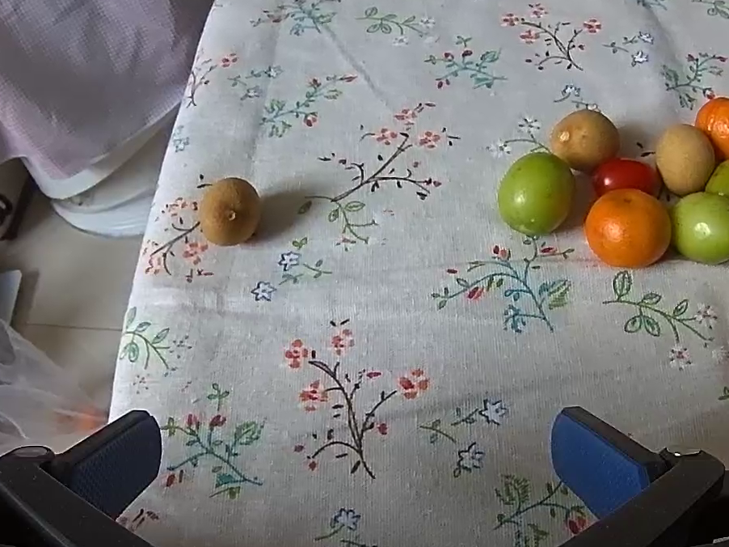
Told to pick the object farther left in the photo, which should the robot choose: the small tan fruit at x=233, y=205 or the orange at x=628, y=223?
the small tan fruit
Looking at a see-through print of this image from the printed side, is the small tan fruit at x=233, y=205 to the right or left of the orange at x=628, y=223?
left
